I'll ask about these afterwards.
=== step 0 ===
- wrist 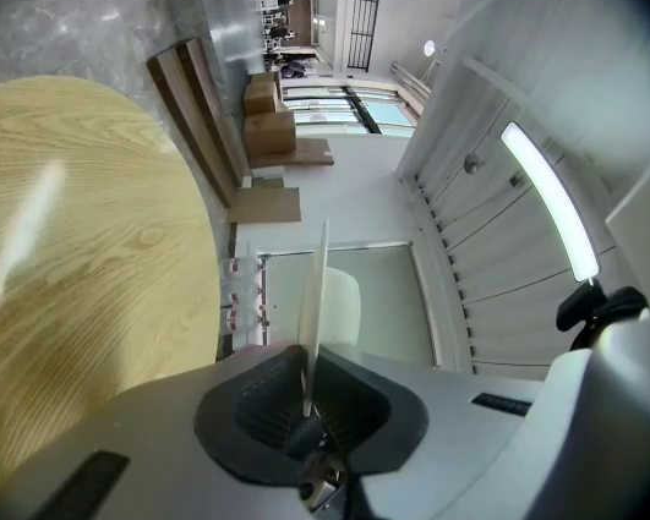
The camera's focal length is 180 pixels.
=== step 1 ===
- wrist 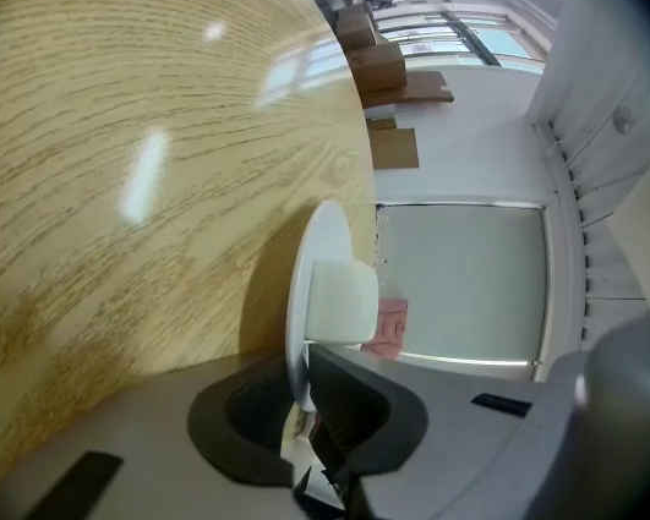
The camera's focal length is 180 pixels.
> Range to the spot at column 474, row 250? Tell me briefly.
Somewhere near 1.71 m.
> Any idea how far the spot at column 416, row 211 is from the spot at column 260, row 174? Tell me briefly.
About 2.24 m apart.
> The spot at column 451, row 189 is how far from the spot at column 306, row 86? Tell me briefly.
Approximately 2.21 m.
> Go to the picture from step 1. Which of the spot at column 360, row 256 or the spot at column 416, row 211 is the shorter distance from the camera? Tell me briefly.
That's the spot at column 360, row 256.
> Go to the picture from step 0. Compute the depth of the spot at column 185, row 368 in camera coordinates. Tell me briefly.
About 0.27 m.
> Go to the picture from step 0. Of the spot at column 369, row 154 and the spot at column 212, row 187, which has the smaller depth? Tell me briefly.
The spot at column 212, row 187 is closer to the camera.
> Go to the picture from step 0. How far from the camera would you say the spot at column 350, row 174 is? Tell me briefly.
The depth is 2.74 m.
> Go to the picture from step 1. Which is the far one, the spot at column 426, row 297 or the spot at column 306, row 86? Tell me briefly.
The spot at column 426, row 297, it's more distant.
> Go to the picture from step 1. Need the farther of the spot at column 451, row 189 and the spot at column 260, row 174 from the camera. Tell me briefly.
Farther: the spot at column 451, row 189
